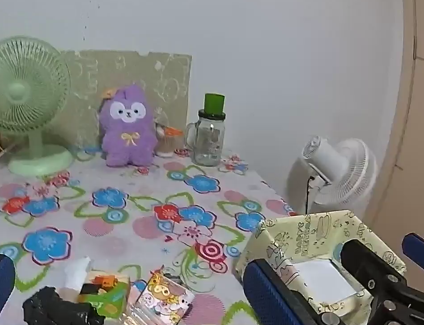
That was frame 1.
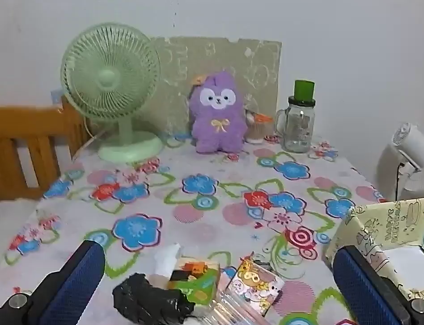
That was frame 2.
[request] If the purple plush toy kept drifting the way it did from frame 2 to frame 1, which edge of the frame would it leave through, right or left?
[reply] left
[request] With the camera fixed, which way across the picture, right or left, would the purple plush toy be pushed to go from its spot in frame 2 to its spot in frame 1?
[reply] left
